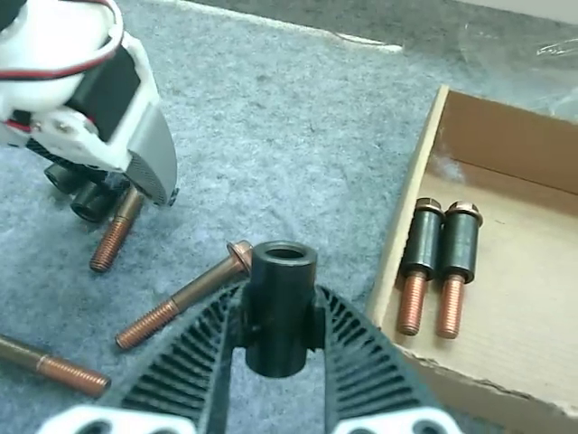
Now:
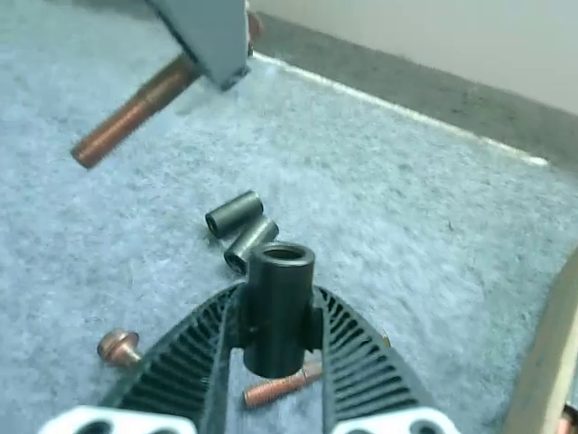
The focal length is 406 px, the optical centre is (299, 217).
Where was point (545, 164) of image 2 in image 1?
[400, 49]
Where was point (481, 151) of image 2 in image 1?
[338, 47]
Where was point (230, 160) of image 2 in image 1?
hidden
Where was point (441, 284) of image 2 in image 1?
[307, 186]
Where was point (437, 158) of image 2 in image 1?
[295, 63]
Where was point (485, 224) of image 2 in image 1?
[346, 119]
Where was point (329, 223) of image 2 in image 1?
[187, 152]
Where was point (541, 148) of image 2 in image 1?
[394, 35]
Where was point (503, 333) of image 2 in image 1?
[367, 216]
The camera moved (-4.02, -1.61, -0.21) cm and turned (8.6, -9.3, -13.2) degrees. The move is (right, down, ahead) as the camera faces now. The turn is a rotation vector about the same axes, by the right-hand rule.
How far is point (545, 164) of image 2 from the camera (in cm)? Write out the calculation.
Match in image 1: (400, 49)
Lens distortion: small
With the camera's turn undone = (400, 49) rotated by (-8.6, 9.3, 13.2) degrees = (497, 143)
Disparity in x = 497 - 545 = -48 px
Pixels from centre = 497 - 299 = 198 px
Depth = (focal length * move right - pixels from centre * move ahead) / disparity = (406 * (-4.02) - 198 * (-0.21)) / (-48) = (-1632.12 - (-41.58)) / (-48) = -1590.54 / (-48) = 33.1 cm
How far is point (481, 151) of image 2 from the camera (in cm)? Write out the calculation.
Match in image 1: (338, 47)
Lens distortion: small
With the camera's turn undone = (338, 47) rotated by (-8.6, 9.3, 13.2) degrees = (433, 130)
Disparity in x = 433 - 481 = -48 px
Pixels from centre = 433 - 299 = 134 px
Depth = (focal length * move right - pixels from centre * move ahead) / disparity = (406 * (-4.02) - 134 * (-0.21)) / (-48) = (-1632.12 - (-28.14)) / (-48) = -1603.98 / (-48) = 33.4 cm
